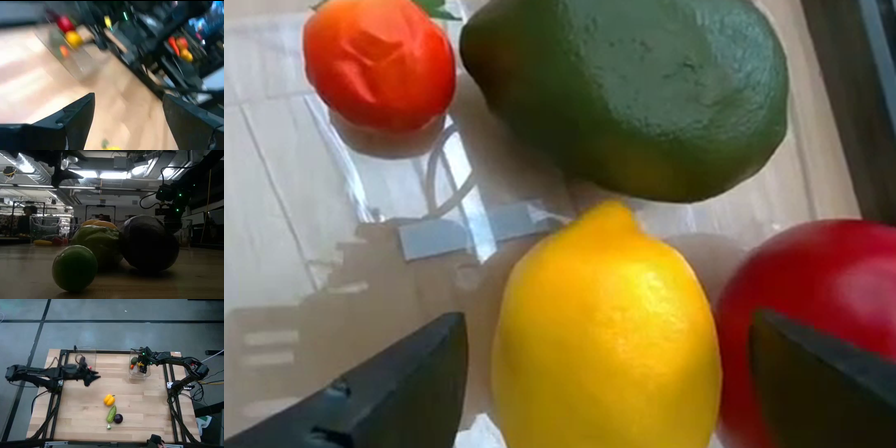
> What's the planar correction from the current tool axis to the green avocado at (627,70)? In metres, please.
0.005 meters to the right, then 0.053 meters up
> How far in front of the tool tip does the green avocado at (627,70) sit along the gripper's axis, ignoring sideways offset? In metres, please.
0.016 meters
